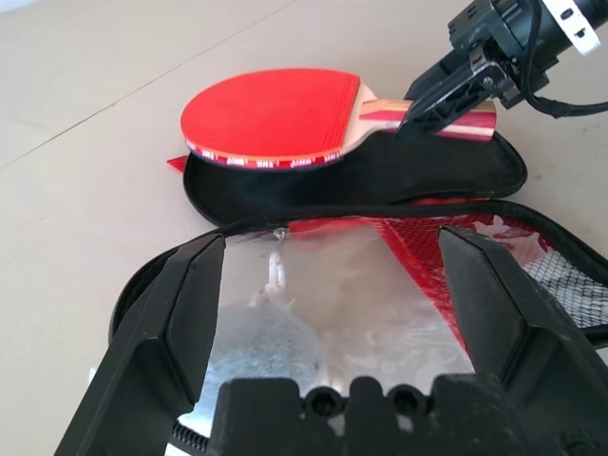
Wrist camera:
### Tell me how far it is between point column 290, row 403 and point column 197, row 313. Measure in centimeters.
4.2

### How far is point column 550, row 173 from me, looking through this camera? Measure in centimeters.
30.4

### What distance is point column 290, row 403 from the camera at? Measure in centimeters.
6.2

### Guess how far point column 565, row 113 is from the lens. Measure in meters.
0.276

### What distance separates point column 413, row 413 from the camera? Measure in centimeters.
6.1

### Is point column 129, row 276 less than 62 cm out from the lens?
yes

